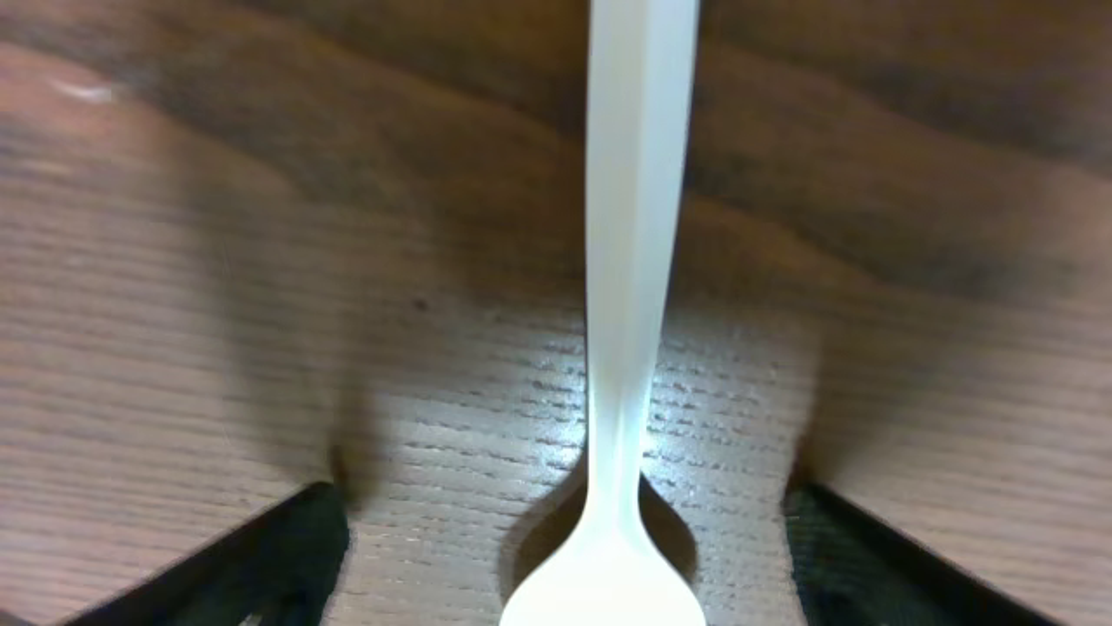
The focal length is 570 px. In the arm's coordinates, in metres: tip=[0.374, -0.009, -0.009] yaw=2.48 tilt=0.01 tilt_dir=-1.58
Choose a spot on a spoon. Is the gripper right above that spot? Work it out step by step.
Spoon: pixel (608, 583)
Going straight down, the gripper lands at: (555, 506)
Gap right in the image ≈ 0.010 m
Gap up in the image ≈ -0.013 m
Image right, in the arm's axes = (cos(yaw), sin(yaw)) = (cos(2.48), sin(2.48)) = (-0.789, 0.614)
Image up, in the arm's axes = (-sin(yaw), cos(yaw)) = (-0.614, -0.789)
Move = gap right × image right + gap up × image up = 0.010 × (-0.789, 0.614) + (-0.013) × (-0.614, -0.789) = (0.000, 0.016) m
New position = tip + move = (0.374, -0.009) + (0.000, 0.016) = (0.374, 0.007) m
Distance to move = √(0.000² + 0.016²) = 0.016 m
Lined up (within 0.02 m)? 0.016 < 0.02, so yes
